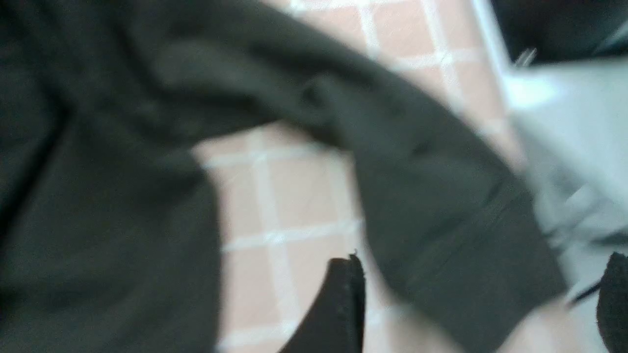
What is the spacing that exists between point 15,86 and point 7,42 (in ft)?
0.094

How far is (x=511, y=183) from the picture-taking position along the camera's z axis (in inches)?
9.67

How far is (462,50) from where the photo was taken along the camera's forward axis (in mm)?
276

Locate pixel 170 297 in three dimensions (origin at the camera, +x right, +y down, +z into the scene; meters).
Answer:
(-0.072, 0.057, 0.219)

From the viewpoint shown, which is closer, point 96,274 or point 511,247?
point 96,274

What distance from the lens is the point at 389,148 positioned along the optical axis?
24.6 centimetres

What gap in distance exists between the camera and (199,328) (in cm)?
21.6

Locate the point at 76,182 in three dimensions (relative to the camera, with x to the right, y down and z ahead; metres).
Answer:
(-0.125, 0.000, 0.232)

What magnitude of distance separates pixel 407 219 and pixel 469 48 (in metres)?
0.120

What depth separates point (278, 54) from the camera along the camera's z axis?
0.260 m

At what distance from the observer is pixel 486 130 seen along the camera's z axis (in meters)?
0.260

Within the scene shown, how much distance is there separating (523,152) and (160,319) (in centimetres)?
22.2

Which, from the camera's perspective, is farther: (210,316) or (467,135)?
(467,135)

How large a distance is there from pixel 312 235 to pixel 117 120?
0.405 ft

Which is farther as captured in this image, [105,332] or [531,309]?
[531,309]

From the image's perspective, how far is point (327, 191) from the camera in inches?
9.33

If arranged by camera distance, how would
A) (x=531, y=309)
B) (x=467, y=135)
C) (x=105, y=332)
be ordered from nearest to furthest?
(x=105, y=332), (x=531, y=309), (x=467, y=135)

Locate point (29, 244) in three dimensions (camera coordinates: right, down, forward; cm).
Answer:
(-14.0, 3.1, 21.7)

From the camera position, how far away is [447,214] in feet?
0.775

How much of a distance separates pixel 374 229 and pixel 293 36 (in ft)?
0.401

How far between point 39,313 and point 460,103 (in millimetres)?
250

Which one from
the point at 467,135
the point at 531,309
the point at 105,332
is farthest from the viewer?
the point at 467,135

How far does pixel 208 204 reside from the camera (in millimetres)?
234
